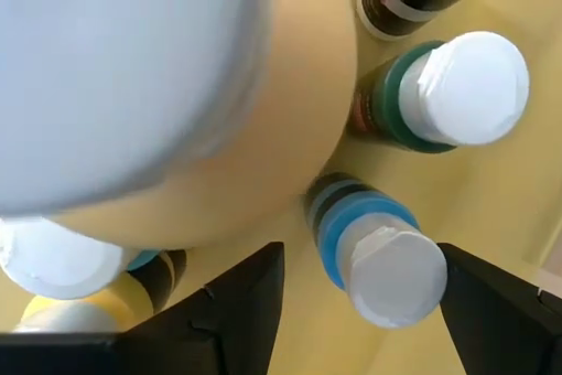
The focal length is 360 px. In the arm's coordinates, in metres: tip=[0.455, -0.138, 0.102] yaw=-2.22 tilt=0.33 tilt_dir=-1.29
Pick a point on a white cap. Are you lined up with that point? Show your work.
White cap: pixel (385, 275)
Where the gripper would land: (359, 263)
Gap right in the picture ~ 0.000 m
Gap up in the picture ~ 0.002 m
Picture right, in the arm's axes = (cos(yaw), sin(yaw)) = (cos(-2.22), sin(-2.22)) = (-0.605, -0.797)
Picture up, in the arm's axes = (-sin(yaw), cos(yaw)) = (0.797, -0.605)
Move = gap right * picture right + gap up * picture up = 0.000 * (-0.605, -0.797) + 0.002 * (0.797, -0.605) = (0.002, -0.001) m
New position = tip + move = (0.455, -0.138) + (0.002, -0.001) = (0.457, -0.139) m
Distance to move = sqrt(0.002**2 + (-0.001)**2) = 0.002 m
Lined up (within 0.02 m)? 0.002 < 0.02, so yes
